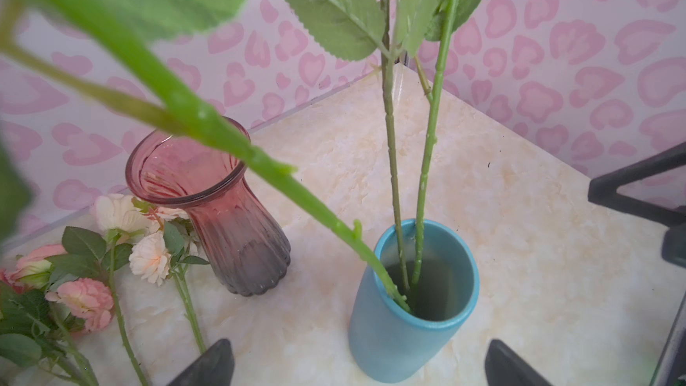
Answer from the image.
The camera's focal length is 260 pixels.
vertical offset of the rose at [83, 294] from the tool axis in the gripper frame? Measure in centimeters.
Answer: Down: 15.2 cm.
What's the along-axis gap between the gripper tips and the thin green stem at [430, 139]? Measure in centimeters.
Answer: 9.6 cm.
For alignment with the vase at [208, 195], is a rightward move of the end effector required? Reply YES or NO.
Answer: NO.
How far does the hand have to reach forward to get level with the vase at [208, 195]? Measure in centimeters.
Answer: 12.6 cm.
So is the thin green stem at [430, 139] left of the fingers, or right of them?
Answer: Right.
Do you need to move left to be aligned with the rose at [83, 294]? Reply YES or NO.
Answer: YES.
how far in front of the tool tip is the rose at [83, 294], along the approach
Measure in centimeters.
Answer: 18.7 cm.
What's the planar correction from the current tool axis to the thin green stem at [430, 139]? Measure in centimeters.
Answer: Right: 4.6 cm; up: 4.9 cm.
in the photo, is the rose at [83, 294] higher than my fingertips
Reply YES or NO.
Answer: YES.
